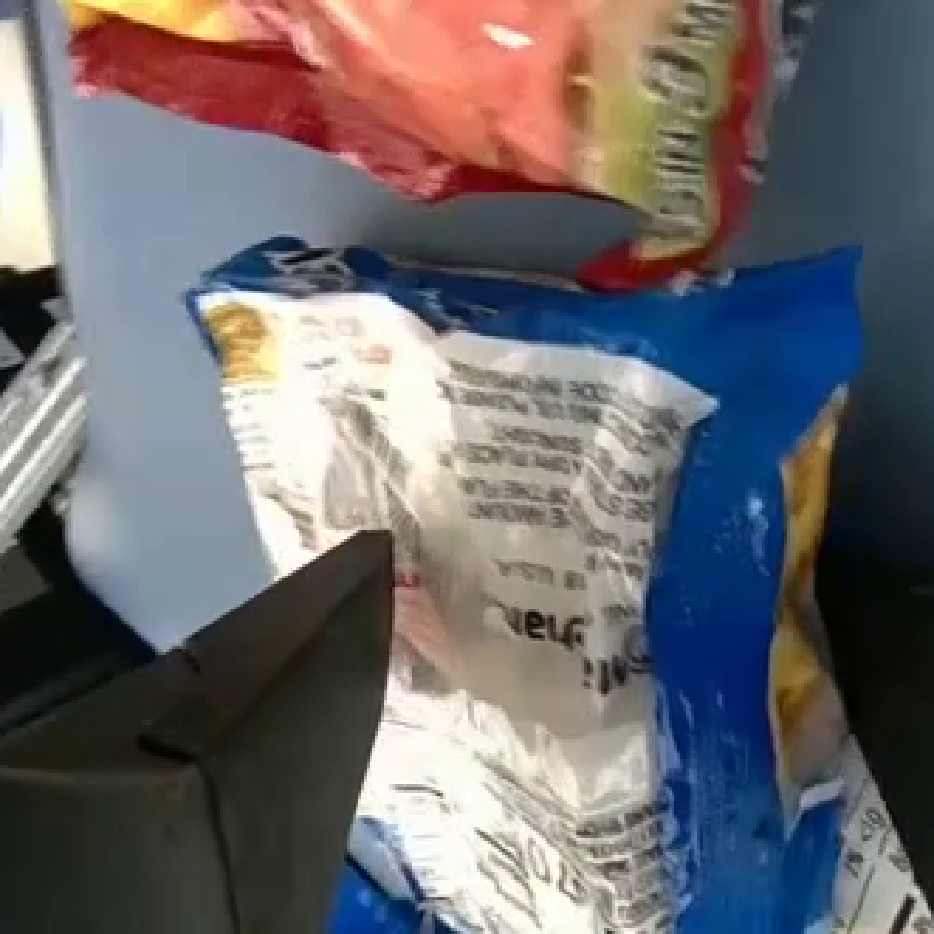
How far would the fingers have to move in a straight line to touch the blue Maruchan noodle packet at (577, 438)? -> Roughly 1.3 inches.
